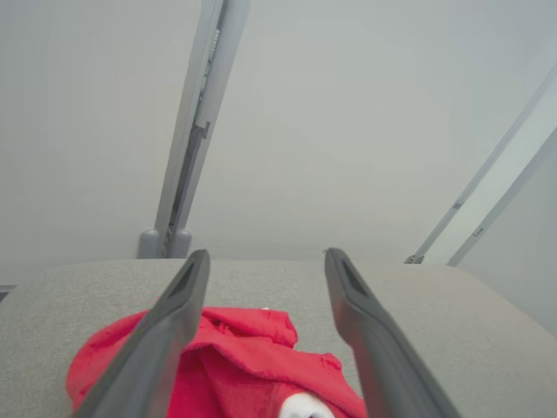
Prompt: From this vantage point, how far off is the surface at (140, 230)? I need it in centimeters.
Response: About 60.1 cm from the camera.

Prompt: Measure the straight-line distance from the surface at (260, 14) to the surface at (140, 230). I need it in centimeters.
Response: The distance is about 47.7 cm.

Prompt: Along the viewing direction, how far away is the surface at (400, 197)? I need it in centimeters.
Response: Estimated at 92.5 cm.

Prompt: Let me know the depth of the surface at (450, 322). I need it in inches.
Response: Roughly 16.8 in.

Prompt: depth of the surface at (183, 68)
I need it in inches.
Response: Roughly 18.1 in.

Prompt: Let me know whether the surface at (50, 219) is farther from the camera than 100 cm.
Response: No

